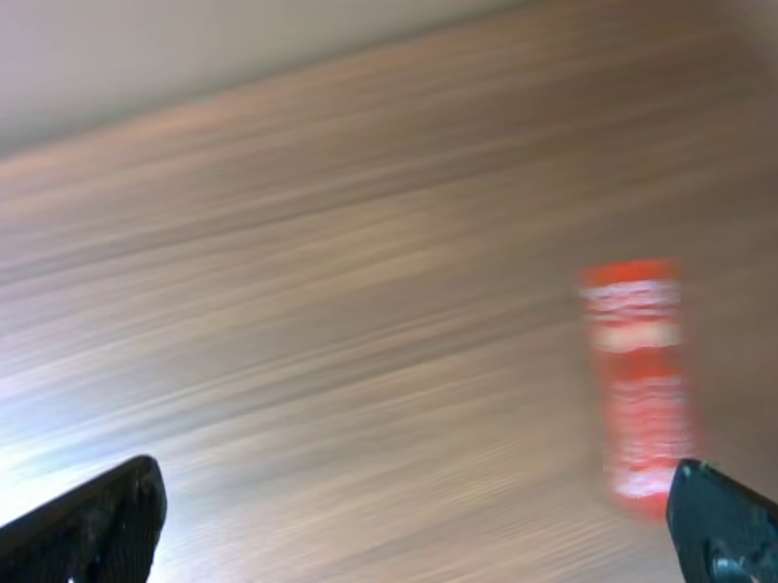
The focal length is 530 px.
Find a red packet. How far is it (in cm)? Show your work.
Pixel: (632, 305)
Endpoints: (626, 262), (658, 518)
Span in pixels = sqrt((658 - 626)^2 + (518 - 262)^2) = 258 px
Real span ≈ 15.1 cm
Depth = focal length * real span / span in pixels = 530 * 15.1 / 258 = 31.0 cm
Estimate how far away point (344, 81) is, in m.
0.394
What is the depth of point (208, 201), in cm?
36.4
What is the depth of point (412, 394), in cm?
31.4
